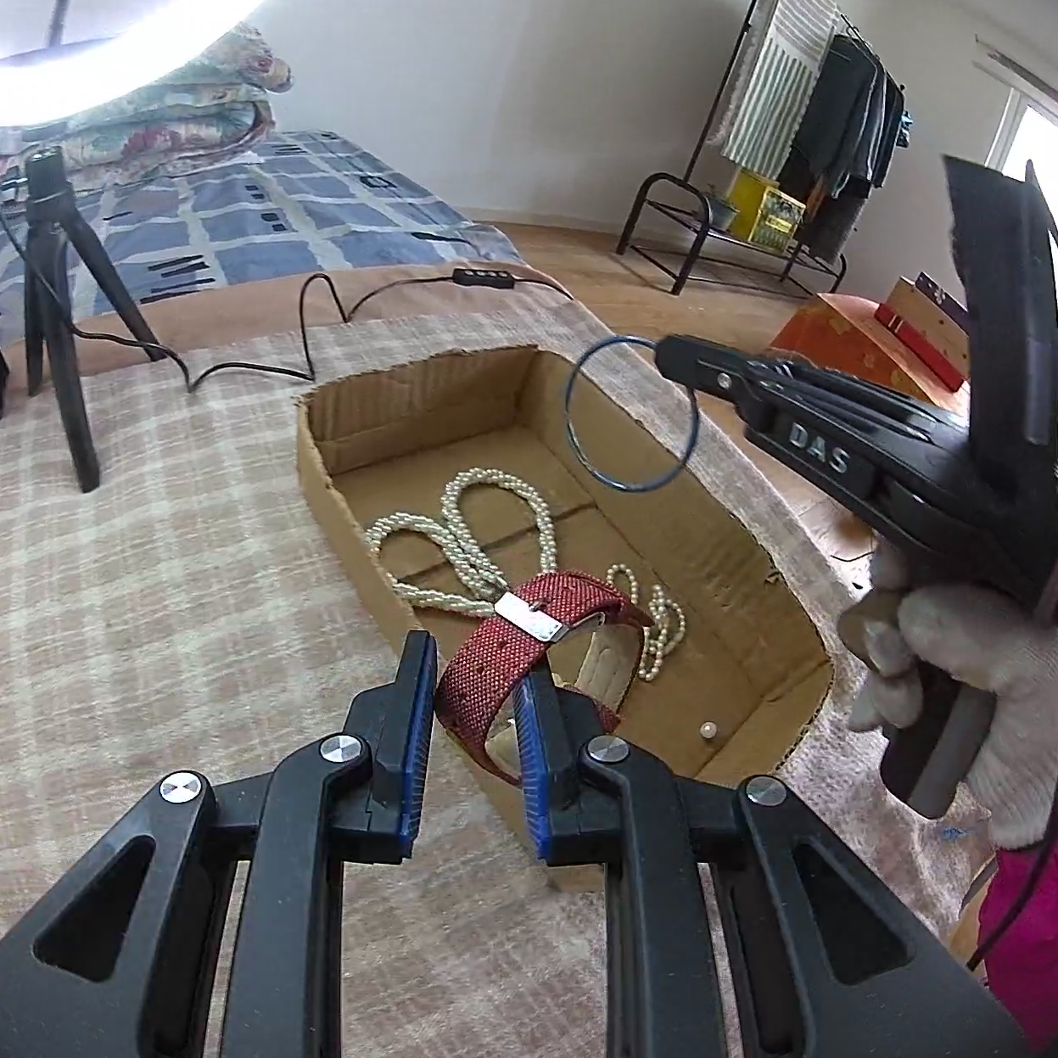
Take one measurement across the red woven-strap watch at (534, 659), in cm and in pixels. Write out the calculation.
True span ≈ 5.1 cm
Endpoints: (462, 746), (600, 581)
Apparent span = √((600 − 462)² + (746 − 581)²) = 215 px
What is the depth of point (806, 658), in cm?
22.2
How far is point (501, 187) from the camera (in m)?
1.59
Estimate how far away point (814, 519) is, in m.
0.96
